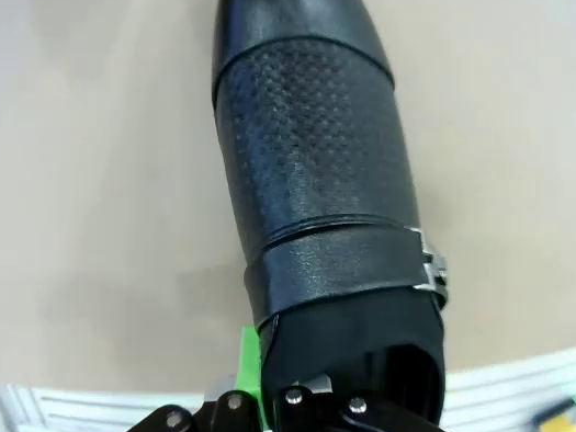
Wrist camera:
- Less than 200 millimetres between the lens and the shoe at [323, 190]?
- Yes.
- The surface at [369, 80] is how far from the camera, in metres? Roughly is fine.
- Estimated at 0.14 metres.
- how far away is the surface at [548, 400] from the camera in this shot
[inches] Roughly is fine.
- The depth is 17 inches.
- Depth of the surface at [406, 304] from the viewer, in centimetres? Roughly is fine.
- Close to 12 centimetres.
